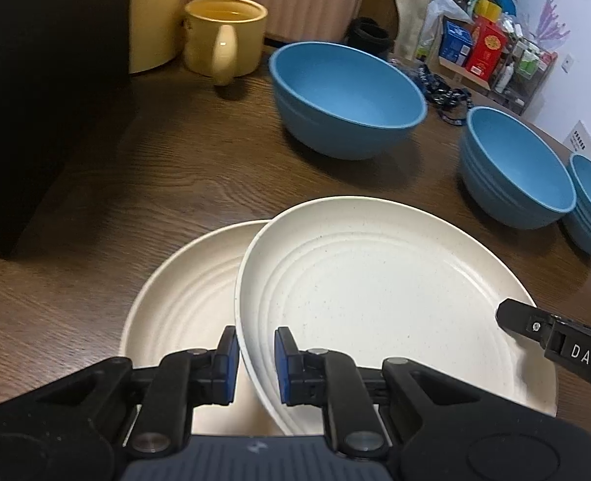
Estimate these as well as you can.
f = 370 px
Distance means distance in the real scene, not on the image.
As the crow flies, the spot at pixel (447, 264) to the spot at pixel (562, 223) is 32.0cm.
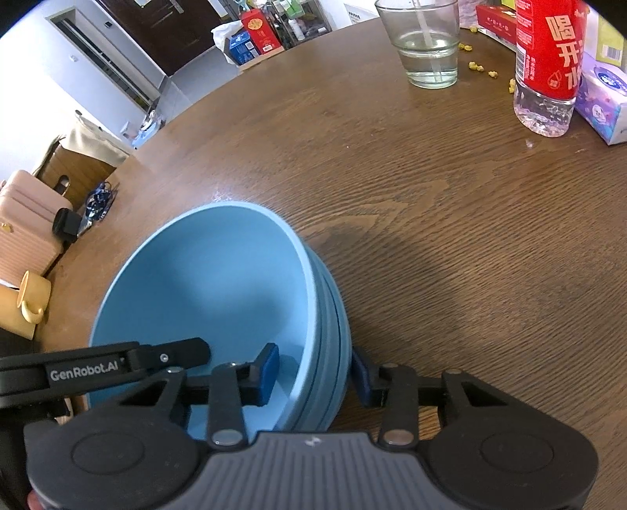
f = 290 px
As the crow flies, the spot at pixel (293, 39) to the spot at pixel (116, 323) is 202.8cm.
